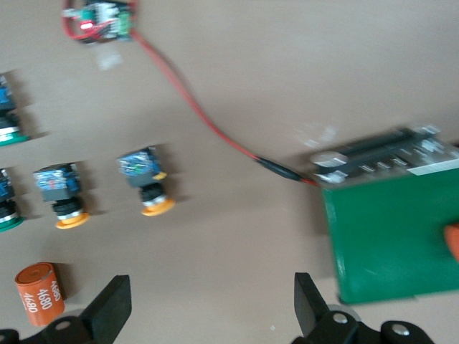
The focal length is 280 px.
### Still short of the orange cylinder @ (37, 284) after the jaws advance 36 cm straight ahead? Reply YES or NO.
NO

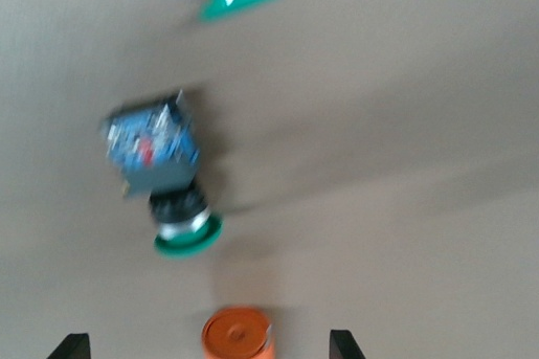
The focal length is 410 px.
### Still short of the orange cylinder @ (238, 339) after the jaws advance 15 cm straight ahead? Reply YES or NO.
NO

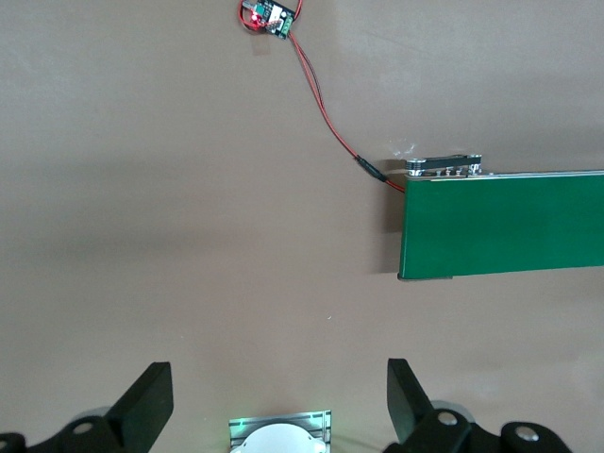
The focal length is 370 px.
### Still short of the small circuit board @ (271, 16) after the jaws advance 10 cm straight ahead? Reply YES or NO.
YES

